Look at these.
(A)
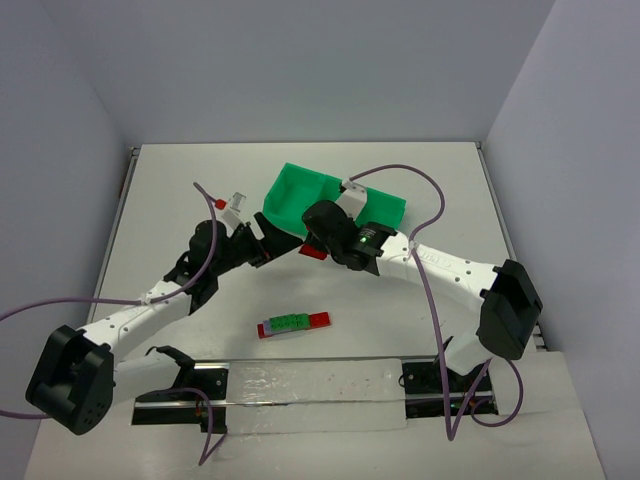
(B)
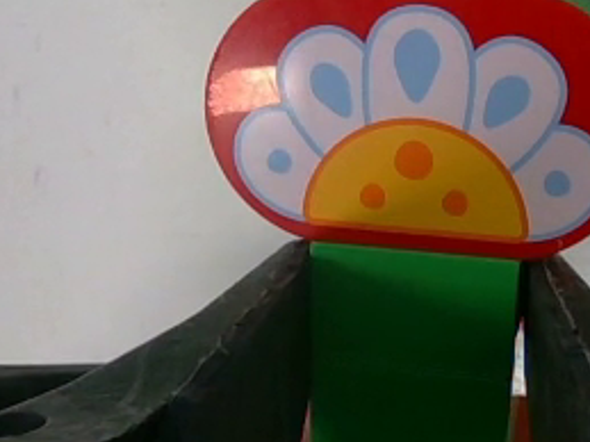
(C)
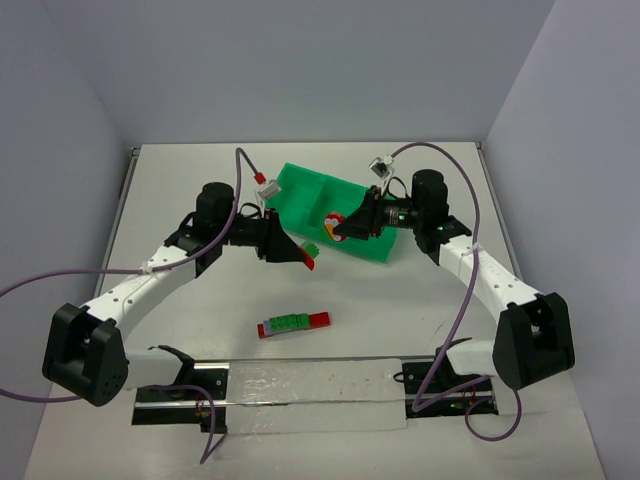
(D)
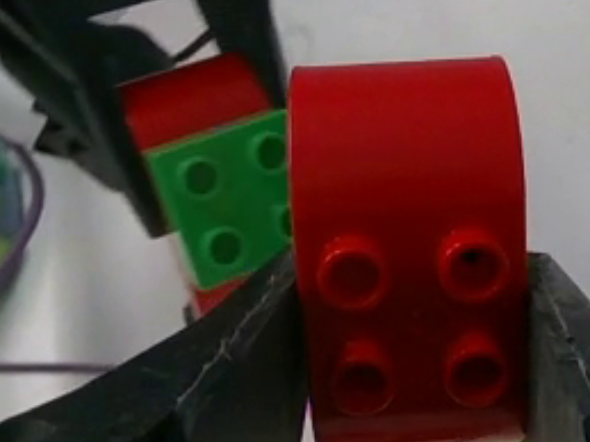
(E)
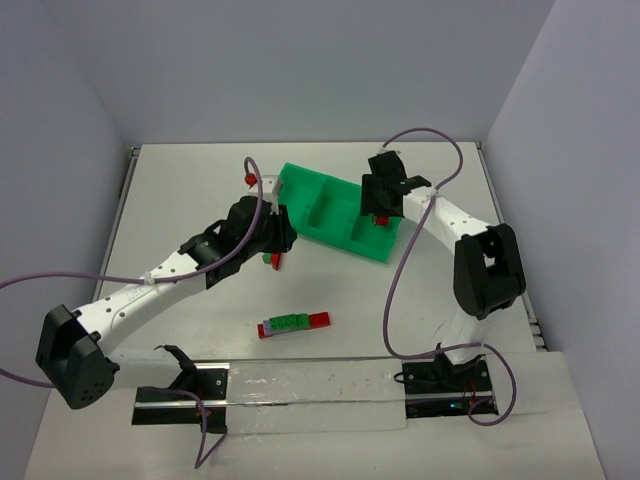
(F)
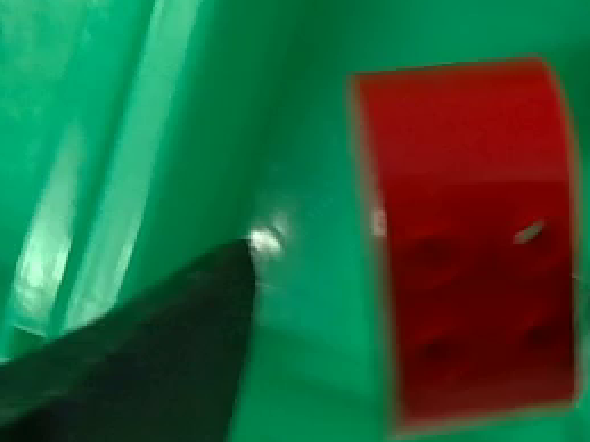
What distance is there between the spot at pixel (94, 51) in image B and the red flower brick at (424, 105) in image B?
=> 30.3 centimetres
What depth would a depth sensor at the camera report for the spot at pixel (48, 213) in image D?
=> 88.5 centimetres
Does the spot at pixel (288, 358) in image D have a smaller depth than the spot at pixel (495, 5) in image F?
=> yes
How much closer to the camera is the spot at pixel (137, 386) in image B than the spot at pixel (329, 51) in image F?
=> 13.0 centimetres
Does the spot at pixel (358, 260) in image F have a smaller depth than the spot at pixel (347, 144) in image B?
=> no
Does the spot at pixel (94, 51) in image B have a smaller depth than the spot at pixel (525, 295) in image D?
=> no
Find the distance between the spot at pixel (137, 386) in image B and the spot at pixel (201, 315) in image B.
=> 2.4 centimetres
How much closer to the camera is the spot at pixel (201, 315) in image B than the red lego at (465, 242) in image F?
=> 2.2 centimetres
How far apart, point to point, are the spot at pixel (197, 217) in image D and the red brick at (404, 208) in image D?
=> 7.7 centimetres
